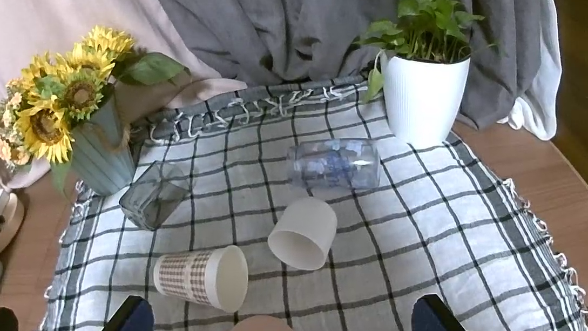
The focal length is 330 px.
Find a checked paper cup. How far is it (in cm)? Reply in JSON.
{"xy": [199, 277], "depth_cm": 33.0}
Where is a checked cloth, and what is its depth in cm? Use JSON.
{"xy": [385, 320], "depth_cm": 32.5}
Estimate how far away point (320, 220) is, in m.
0.362
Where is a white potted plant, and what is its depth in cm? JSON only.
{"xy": [426, 93], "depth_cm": 42.2}
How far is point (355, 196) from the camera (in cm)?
45.2
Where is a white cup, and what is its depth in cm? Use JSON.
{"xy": [304, 234], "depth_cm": 34.3}
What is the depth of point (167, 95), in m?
0.619
